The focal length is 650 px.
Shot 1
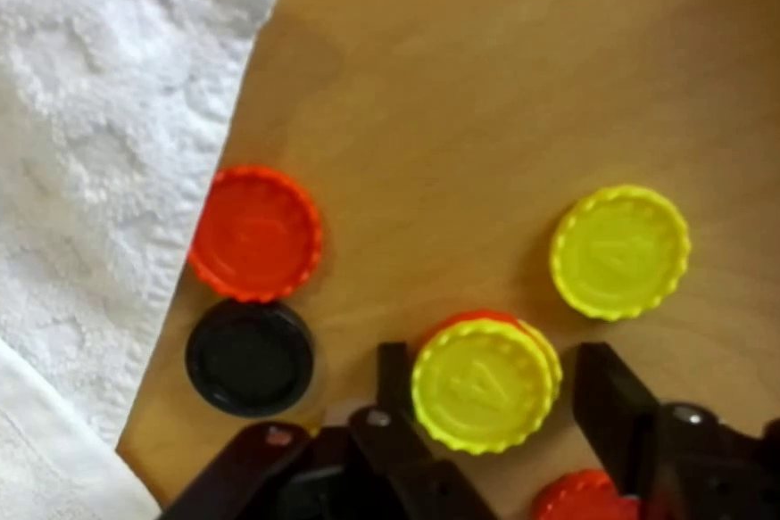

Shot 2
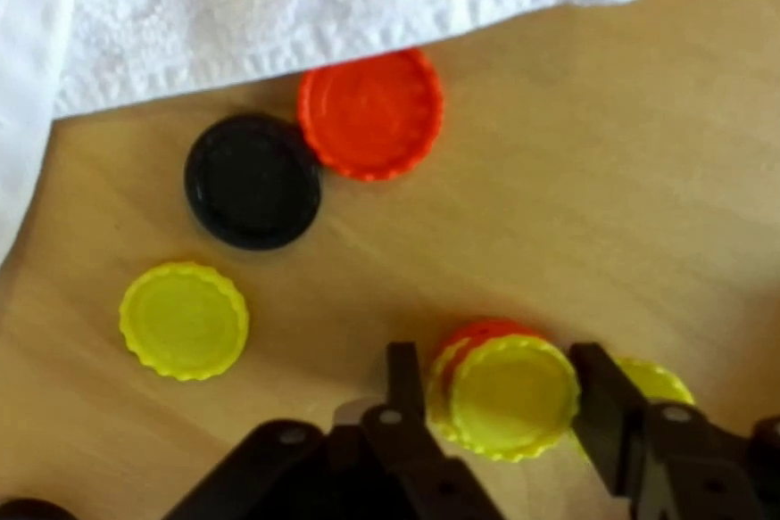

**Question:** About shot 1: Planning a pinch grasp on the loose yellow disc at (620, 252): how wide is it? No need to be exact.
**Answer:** 3 centimetres

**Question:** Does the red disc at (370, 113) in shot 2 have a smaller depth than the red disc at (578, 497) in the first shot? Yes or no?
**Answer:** Yes

